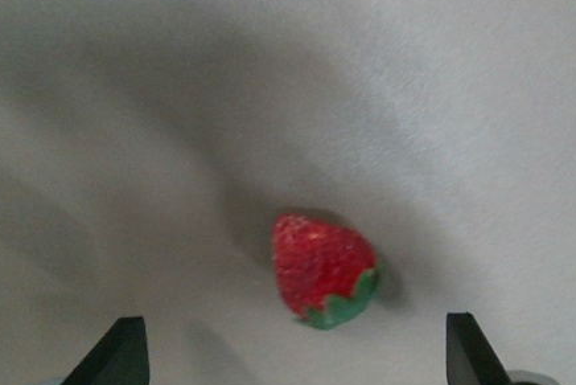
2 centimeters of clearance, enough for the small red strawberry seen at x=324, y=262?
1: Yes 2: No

2: No

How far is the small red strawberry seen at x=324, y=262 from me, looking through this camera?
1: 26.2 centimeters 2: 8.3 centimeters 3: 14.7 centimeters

3: 14.7 centimeters

